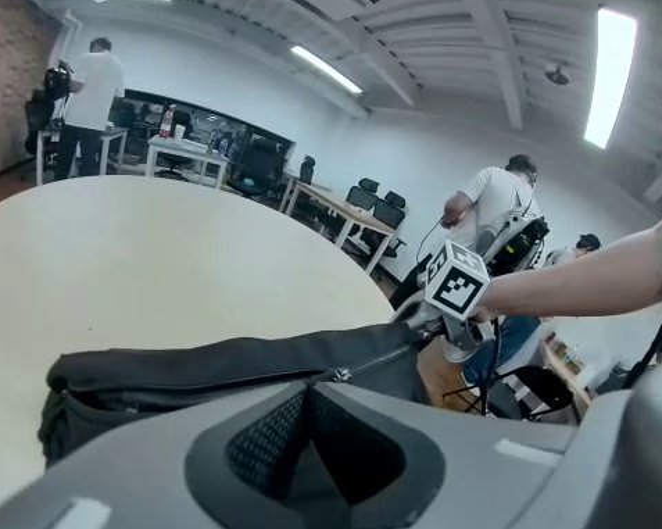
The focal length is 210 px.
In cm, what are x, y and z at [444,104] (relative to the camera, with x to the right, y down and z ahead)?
(177.5, -244.1, 263.2)

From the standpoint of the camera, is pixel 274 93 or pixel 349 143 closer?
pixel 274 93

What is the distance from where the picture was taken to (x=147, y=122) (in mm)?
2479

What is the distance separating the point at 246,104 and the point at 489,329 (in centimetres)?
454.0

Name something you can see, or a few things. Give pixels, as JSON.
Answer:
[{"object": "metal slider", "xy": [340, 376]}, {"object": "bag", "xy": [186, 368]}]

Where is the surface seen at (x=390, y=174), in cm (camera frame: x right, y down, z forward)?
(103.0, -154.1, 342.9)

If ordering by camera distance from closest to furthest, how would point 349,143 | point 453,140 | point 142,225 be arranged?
point 142,225 < point 453,140 < point 349,143

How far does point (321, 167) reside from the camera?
184.15 inches

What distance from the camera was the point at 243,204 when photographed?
0.73 m

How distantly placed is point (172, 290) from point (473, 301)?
420 mm

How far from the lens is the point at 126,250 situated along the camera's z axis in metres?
0.26

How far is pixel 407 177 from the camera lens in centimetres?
319.2

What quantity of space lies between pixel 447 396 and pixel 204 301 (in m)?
1.98

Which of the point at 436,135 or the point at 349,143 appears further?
the point at 349,143

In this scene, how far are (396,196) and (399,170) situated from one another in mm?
590

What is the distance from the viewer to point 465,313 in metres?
0.26

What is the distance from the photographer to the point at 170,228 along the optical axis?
0.37 metres

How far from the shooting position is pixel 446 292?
26.7 cm
